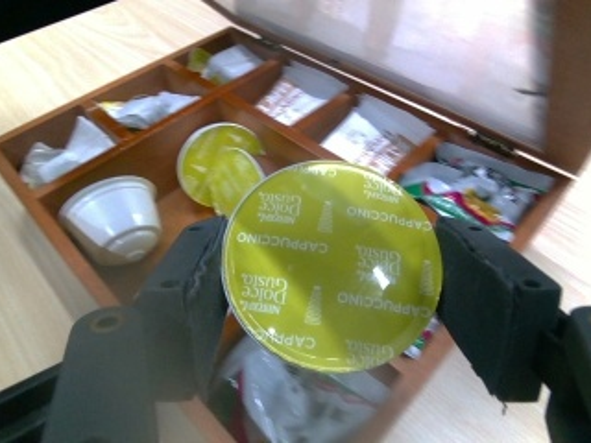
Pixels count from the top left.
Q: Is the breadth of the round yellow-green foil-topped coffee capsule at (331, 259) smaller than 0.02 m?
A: no
